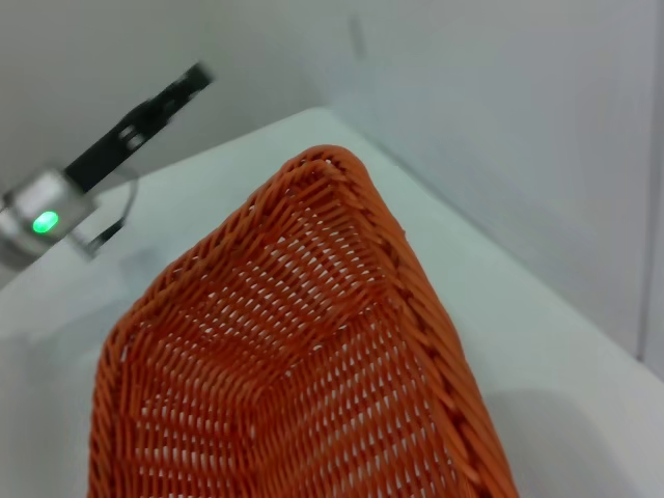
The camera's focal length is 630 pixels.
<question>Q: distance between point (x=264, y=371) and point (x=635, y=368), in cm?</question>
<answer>26.0 centimetres</answer>
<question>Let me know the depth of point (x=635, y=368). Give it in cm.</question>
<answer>41.4 centimetres</answer>
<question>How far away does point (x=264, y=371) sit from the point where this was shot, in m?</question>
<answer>0.479 metres</answer>
